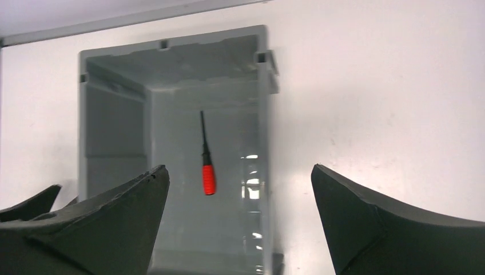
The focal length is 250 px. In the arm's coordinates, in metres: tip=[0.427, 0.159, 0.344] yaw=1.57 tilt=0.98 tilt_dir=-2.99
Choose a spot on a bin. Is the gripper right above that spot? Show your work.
Bin: at (114, 132)
Spot straight below the gripper: (269, 163)
Offset right in the image: about -0.274 m
Offset up in the image: about 0.050 m
Image right, in the arm's axes = (cos(yaw), sin(yaw)) = (cos(1.57), sin(1.57)) = (0.001, 1.000)
Image up, in the arm's axes = (-sin(yaw), cos(yaw)) = (-1.000, 0.001)
Move = offset right * image right + offset up * image up = -0.274 * (0.001, 1.000) + 0.050 * (-1.000, 0.001) = (-0.050, -0.274) m
Goal = tip + move = (0.427, 0.159) + (-0.050, -0.274) = (0.377, -0.115) m
Distance to move = sqrt((-0.050)^2 + (-0.274)^2) = 0.279 m
Lined up (within 0.02 m)? 0.279 >= 0.02, so no
